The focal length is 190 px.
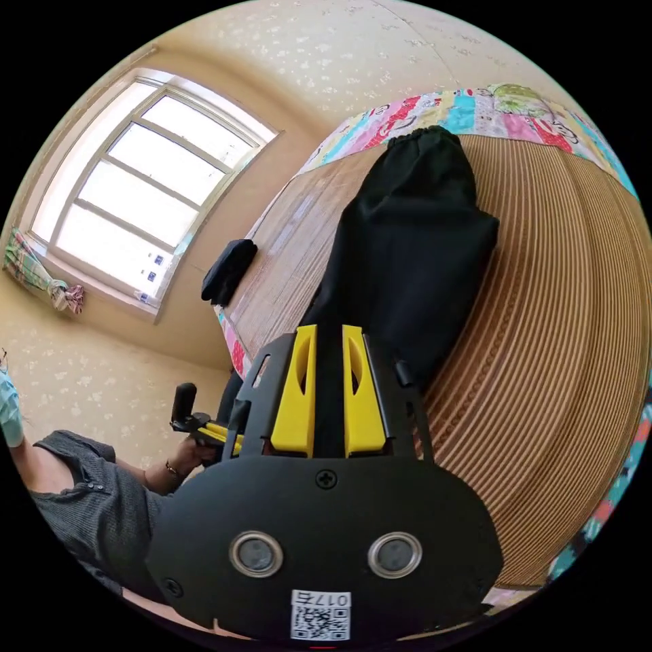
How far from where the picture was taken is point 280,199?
2.850ft

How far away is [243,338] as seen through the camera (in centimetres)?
52.4

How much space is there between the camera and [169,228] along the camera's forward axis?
1070 mm

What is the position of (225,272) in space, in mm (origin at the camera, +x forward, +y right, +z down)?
(710, -430, -262)

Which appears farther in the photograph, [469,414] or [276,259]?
[276,259]

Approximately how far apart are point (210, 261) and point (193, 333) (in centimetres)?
62.3

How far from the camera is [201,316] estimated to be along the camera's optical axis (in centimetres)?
139.8

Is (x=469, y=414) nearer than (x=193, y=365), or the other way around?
(x=469, y=414)

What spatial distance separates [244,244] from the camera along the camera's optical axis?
689 mm

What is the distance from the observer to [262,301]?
0.529m

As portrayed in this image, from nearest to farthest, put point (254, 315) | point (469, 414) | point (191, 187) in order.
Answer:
point (469, 414) → point (254, 315) → point (191, 187)

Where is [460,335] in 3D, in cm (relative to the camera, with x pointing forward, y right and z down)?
(18.9, 15.6, 0.2)

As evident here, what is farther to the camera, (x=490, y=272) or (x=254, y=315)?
(x=254, y=315)

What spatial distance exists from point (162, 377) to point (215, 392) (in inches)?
17.87

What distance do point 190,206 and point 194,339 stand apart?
3.747 ft

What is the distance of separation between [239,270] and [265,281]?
24.5 centimetres

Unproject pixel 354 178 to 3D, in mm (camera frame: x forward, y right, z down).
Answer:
(465, 87, -479)

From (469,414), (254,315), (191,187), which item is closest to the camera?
(469,414)

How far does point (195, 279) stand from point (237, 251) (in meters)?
0.896

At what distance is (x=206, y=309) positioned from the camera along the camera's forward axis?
140.3 centimetres

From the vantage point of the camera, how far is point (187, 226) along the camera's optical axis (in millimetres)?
1155

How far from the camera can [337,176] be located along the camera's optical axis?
0.542 meters
